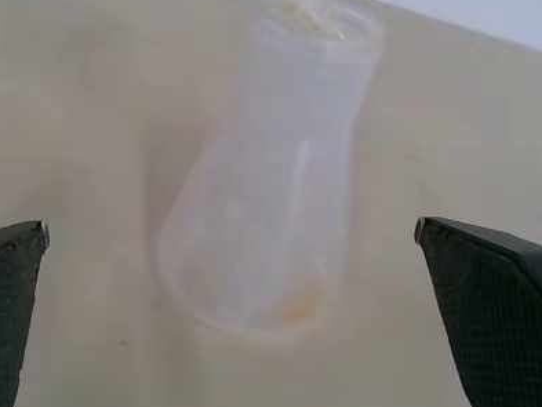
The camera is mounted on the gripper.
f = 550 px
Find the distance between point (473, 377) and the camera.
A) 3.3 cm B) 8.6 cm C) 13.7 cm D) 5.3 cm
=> B
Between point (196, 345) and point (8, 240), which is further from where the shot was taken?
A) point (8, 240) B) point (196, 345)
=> B
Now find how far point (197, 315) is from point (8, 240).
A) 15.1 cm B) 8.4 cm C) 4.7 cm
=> A
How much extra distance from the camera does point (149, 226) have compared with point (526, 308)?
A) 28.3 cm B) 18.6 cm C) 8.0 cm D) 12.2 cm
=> B
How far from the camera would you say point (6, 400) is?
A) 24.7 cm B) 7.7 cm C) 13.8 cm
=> B
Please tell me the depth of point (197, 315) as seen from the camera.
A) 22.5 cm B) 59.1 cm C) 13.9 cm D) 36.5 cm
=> A
